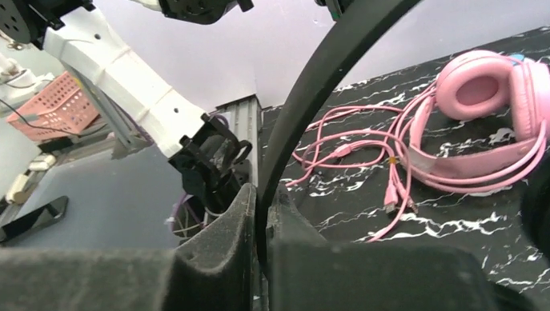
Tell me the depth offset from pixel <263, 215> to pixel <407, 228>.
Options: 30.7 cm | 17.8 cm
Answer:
30.7 cm
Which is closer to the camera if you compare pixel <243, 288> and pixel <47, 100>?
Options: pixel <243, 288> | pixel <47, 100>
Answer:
pixel <243, 288>
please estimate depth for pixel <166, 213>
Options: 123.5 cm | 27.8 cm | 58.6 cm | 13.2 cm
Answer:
58.6 cm
